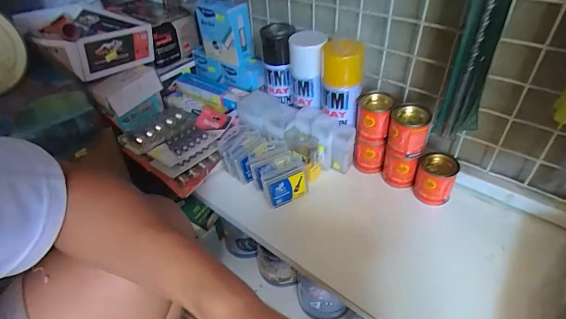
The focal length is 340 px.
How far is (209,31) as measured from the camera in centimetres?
71.3

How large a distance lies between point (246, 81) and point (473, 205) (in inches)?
18.57

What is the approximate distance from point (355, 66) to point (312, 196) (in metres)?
0.218

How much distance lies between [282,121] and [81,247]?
1.195ft

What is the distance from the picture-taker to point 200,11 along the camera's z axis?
67.2 centimetres

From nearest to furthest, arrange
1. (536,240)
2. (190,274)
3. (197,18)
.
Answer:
1. (190,274)
2. (536,240)
3. (197,18)

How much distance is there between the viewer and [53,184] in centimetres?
30.1

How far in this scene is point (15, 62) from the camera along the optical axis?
22.20 inches

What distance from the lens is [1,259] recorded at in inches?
10.22

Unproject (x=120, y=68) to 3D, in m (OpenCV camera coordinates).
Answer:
(-0.311, -0.175, 0.656)

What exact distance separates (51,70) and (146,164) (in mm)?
232

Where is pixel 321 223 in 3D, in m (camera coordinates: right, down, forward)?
(0.064, 0.107, 0.567)

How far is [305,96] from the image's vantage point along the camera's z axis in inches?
23.37

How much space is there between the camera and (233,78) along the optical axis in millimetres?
716

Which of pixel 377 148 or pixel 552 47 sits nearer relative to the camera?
pixel 552 47

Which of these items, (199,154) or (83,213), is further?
(199,154)

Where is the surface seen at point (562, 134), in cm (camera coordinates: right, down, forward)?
(36.9, -3.3, 45.3)

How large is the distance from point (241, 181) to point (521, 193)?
0.446m

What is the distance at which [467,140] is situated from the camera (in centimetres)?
55.7

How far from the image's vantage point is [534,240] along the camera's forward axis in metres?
0.495

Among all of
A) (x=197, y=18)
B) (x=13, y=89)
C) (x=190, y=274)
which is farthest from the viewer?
(x=197, y=18)

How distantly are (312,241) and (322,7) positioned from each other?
418 millimetres

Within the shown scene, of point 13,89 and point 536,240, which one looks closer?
point 536,240
